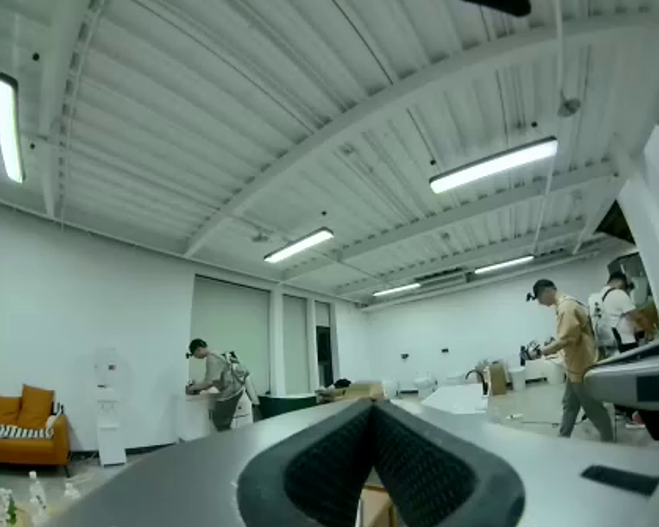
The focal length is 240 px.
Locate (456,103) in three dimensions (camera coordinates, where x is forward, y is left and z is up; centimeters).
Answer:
(144.6, -89.2, 122.2)

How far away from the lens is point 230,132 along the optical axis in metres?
1.75

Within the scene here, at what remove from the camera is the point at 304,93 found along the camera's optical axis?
1.48m

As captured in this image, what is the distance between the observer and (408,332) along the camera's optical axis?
17.448ft

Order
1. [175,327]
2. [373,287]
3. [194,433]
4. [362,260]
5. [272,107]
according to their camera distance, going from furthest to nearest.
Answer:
1. [373,287]
2. [362,260]
3. [175,327]
4. [194,433]
5. [272,107]

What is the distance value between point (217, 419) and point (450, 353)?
4.64m

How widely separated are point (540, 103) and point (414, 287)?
13.304 ft

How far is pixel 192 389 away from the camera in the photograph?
2.54 meters

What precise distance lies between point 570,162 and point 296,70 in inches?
110.40

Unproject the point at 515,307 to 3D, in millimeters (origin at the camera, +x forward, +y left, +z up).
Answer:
(4095, -3941, -891)

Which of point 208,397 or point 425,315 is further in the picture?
point 425,315

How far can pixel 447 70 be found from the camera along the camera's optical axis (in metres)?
1.12

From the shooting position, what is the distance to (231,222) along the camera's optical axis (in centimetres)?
292.4

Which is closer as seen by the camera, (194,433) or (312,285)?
(194,433)

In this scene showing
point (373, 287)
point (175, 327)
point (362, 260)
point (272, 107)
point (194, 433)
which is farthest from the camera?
point (373, 287)

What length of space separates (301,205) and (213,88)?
147.8 cm

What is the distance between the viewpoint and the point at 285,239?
307.8 cm

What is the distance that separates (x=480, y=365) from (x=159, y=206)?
6.08m

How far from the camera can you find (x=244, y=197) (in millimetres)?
2270

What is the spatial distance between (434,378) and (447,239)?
325.6 centimetres

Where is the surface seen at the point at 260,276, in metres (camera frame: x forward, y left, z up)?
(4.148, 1.211, -0.209)

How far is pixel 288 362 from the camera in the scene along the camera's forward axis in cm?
436.8

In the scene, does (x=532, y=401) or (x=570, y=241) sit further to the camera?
(x=570, y=241)
